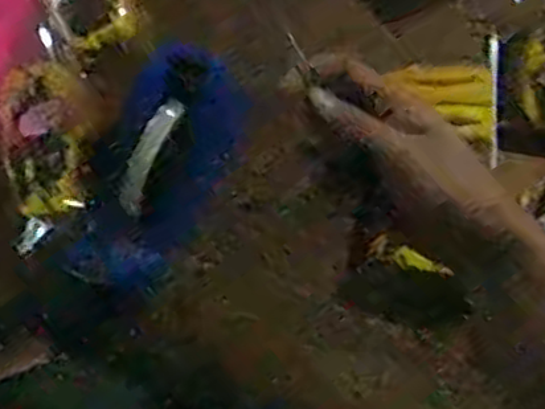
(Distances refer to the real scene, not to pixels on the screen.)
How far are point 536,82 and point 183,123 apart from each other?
0.884 ft

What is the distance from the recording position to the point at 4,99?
26.71 inches

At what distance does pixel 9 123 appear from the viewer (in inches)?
26.64

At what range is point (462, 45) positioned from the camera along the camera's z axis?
0.68 m

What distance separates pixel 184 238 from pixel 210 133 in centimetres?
8.2

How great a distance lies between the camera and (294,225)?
65.9cm

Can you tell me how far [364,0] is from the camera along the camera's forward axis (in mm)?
709

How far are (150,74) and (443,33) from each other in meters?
0.23

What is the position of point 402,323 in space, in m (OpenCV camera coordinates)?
(0.097, 0.088, 0.662)

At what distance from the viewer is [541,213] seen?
671mm

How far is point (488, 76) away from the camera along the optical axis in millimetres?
668

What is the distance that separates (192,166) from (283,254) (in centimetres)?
9.4

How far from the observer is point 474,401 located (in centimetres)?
65.4

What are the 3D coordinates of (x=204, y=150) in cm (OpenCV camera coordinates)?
(-5.0, -4.0, 65.1)

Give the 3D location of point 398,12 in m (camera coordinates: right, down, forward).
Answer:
(0.101, -0.154, 0.702)

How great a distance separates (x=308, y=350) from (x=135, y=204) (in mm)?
169

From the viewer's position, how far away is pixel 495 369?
0.65 meters
